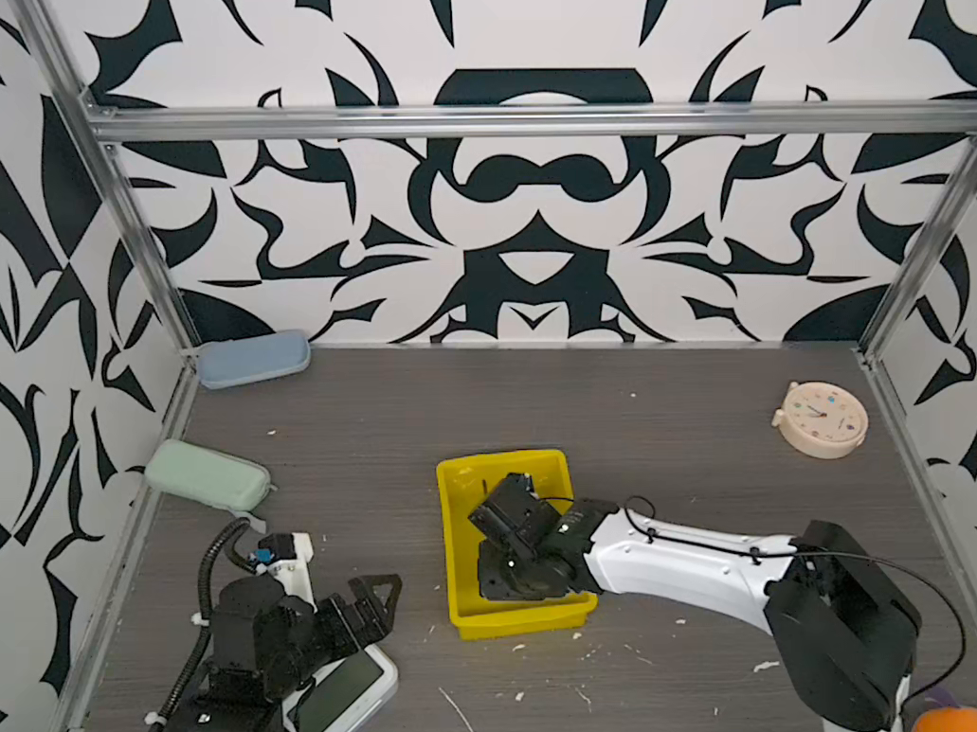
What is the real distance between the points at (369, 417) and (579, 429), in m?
0.335
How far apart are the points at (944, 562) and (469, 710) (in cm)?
70.2
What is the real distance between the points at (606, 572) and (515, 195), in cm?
64.3
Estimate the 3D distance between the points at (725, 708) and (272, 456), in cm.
72.4
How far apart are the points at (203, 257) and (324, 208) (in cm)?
22.5
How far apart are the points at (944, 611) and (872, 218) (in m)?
0.784
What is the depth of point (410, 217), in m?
1.091
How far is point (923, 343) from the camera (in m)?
1.135
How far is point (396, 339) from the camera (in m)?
1.278
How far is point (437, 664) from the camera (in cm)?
89.9
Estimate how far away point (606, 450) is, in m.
1.099
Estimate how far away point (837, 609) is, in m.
0.546
